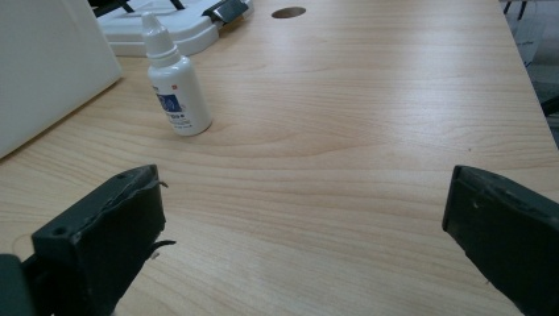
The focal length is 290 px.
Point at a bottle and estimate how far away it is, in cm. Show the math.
Location: (172, 74)
Opposite edges: (152, 82), (190, 64)
Size in the image = sqrt((190 - 152)^2 + (82 - 64)^2) = 42 px
Real size ≈ 2.7 cm
Distance from the camera = focal length * real size / size in the image = 290 * 2.7 / 42 = 18.6 cm
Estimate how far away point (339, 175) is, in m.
0.162
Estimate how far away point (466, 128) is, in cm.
17.6
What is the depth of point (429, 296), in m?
0.109
